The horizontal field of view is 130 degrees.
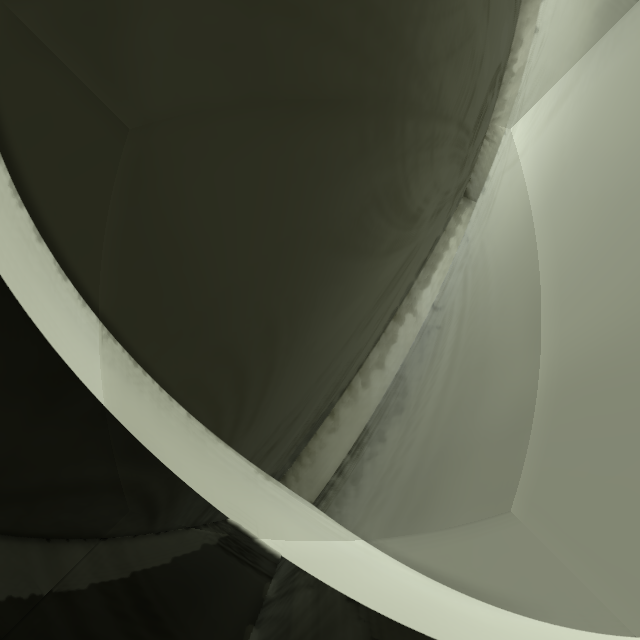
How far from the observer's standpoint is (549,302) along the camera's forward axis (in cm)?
9.3

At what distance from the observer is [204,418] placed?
8.95 inches

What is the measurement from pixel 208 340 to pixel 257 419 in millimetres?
215

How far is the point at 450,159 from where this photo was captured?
2.279 ft

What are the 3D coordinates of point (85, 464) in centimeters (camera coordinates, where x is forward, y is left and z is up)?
(11.3, 14.3, -8.8)

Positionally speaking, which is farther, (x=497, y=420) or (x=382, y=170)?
(x=382, y=170)

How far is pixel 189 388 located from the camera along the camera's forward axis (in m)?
0.187

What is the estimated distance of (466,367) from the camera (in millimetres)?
182

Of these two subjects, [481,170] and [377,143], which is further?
[481,170]

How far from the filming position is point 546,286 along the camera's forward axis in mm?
102

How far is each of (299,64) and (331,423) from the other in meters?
1.188

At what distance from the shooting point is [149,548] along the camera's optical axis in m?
0.192

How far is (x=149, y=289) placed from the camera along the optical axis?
0.118 metres

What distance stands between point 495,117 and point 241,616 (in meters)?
3.164

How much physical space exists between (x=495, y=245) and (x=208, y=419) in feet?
1.243

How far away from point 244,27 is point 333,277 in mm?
280

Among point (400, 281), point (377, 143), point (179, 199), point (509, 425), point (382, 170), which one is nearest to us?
point (509, 425)

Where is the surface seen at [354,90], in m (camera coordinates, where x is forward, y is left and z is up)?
(0.161, -0.026, 0.172)

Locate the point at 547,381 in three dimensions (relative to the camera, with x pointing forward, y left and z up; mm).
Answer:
(70, -74, -20)

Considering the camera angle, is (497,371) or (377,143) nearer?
(497,371)

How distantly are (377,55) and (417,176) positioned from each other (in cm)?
32.7

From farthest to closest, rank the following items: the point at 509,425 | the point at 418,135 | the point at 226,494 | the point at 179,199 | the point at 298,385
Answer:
the point at 298,385 → the point at 418,135 → the point at 179,199 → the point at 509,425 → the point at 226,494

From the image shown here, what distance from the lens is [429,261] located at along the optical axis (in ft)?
5.924
